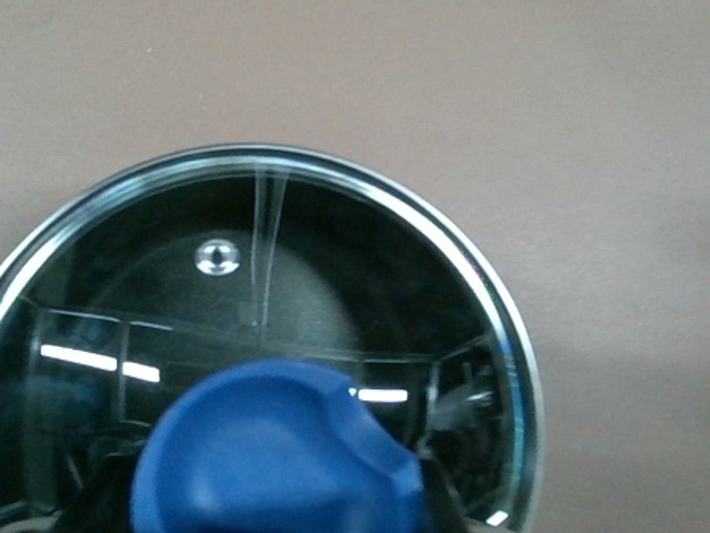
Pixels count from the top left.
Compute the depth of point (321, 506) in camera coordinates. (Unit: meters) about 0.122 meters
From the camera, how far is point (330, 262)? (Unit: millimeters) about 243 millimeters
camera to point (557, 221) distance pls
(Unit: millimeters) about 295 millimeters
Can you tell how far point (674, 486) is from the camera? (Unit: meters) about 0.304 meters
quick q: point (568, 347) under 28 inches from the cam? yes
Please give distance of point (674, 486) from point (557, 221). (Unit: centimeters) about 14.1 centimeters
